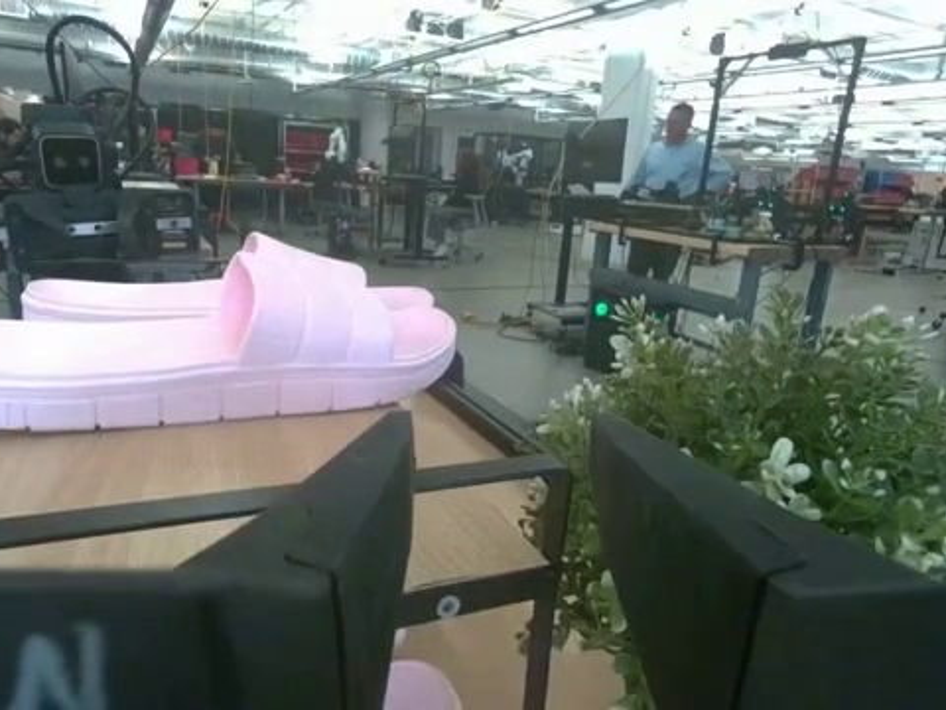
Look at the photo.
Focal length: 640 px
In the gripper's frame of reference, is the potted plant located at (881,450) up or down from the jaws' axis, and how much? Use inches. down: 1.4
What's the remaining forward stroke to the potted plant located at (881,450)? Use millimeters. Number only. 69
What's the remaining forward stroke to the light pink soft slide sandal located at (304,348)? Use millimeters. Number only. 185
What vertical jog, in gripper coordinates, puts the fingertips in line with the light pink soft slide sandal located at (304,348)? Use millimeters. down: 46
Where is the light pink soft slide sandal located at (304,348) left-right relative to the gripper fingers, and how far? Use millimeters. left: 73
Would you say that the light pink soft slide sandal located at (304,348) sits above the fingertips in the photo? yes
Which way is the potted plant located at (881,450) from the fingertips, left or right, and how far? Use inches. right: 4.7
